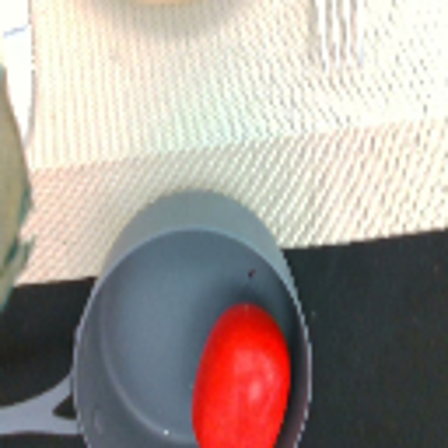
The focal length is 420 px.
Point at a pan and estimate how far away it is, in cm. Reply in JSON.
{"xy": [148, 316], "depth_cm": 23.1}
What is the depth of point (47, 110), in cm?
21.1
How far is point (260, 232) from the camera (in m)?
0.20
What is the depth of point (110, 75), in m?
0.21
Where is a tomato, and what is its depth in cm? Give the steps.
Position in the image: (243, 376)
Endpoints: (197, 376), (288, 376)
Size in the image = 288 - 197 = 91 px
Actual size ≈ 4.6 cm
Distance from the camera = focal length × actual size / size in the image = 420 × 4.6 / 91 = 21.2 cm
